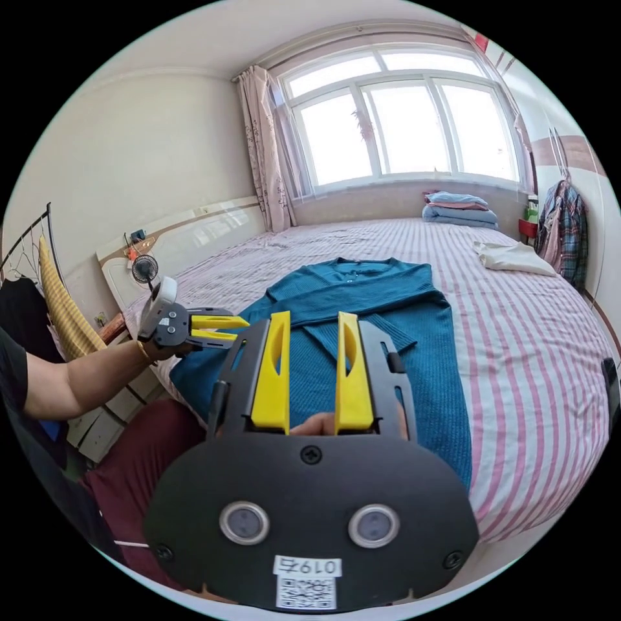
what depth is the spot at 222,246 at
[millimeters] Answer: Looks like 2424 millimeters.
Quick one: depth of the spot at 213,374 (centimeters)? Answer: About 45.7 centimeters from the camera.
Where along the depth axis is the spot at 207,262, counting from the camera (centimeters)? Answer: 203.6 centimeters from the camera.
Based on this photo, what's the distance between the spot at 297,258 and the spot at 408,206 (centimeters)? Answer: I get 197.2 centimeters.
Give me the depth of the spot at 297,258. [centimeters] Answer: 132.4 centimeters or so.
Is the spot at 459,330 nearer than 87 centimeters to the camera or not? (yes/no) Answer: Yes
